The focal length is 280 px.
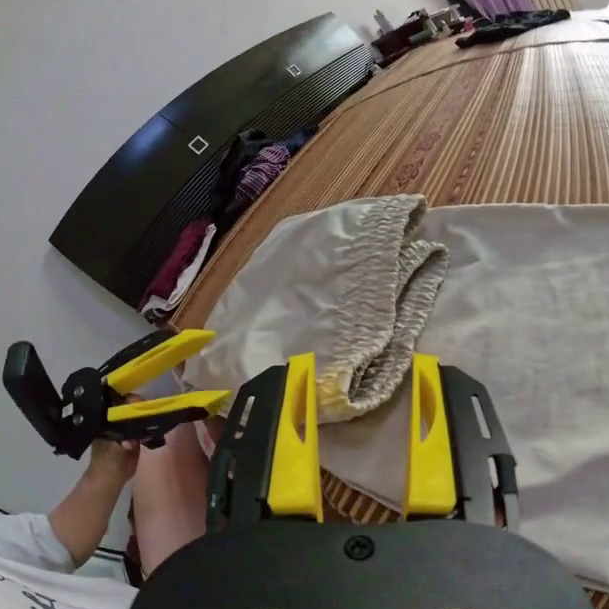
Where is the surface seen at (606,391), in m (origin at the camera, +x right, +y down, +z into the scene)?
(0.191, 0.054, 0.109)

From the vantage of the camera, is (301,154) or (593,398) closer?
(593,398)

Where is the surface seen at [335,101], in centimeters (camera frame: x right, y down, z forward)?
(16.2, -147.5, 178.6)

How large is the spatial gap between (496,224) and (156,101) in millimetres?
1876

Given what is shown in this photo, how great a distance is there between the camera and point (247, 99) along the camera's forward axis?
1527mm

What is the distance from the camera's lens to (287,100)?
1.64 m

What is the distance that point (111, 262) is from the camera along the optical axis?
132.1 cm

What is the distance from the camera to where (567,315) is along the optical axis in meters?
0.15

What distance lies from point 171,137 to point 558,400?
6.038 ft

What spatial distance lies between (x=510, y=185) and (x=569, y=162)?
0.09m

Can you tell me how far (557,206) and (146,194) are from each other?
166.8 centimetres

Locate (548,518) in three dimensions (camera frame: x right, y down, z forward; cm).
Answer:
(13.9, 12.7, 9.6)

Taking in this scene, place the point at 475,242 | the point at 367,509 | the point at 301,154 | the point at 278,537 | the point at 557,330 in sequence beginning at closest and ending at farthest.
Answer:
the point at 278,537 → the point at 557,330 → the point at 367,509 → the point at 475,242 → the point at 301,154

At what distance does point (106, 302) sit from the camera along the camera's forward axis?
1454 millimetres

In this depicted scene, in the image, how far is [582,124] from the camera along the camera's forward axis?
0.24 m

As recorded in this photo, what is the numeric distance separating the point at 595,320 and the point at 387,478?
203 millimetres

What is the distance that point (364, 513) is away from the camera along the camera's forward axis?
0.627 feet

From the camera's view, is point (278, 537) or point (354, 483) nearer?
point (278, 537)

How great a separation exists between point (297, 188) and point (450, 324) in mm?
735

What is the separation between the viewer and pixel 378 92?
1.03 metres

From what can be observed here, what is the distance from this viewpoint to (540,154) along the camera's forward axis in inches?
10.67

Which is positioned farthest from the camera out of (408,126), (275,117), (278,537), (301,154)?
(275,117)

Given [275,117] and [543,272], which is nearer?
[543,272]
